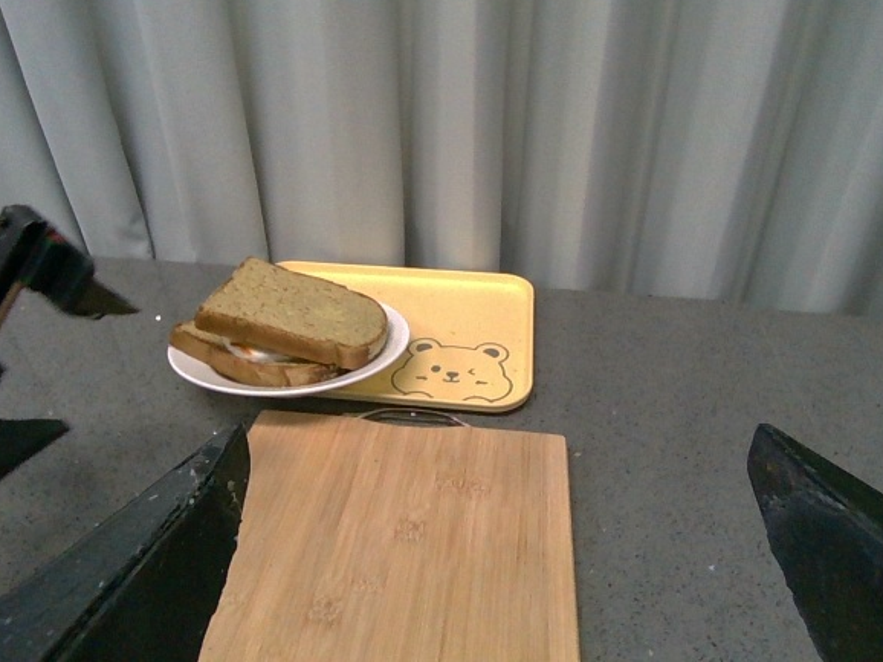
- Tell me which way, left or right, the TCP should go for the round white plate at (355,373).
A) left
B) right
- A
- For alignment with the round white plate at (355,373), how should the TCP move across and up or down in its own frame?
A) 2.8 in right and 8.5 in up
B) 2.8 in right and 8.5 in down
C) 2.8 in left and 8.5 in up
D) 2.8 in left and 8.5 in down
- D
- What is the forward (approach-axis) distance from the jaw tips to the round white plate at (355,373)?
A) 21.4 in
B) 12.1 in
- B
